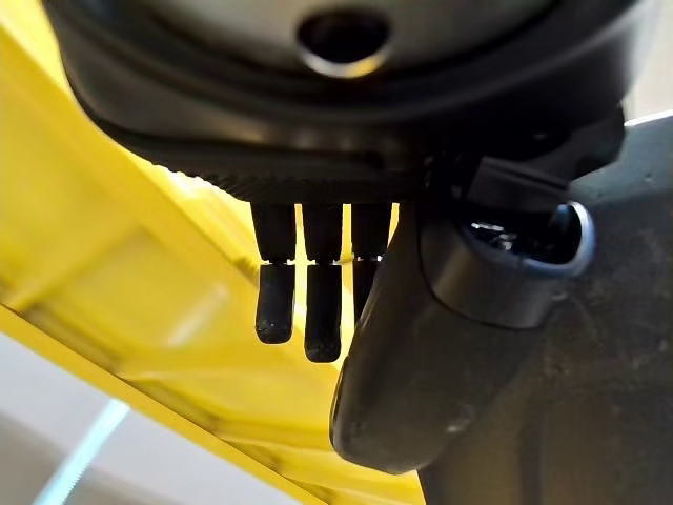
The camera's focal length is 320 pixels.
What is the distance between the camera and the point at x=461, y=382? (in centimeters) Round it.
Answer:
8 cm
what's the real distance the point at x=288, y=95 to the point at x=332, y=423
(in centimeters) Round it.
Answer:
10 cm
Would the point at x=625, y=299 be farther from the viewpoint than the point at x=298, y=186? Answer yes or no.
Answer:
yes
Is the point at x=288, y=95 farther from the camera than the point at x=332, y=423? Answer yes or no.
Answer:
no
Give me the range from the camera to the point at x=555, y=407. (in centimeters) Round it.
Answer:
9 cm
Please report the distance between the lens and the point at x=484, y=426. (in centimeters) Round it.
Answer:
11 cm
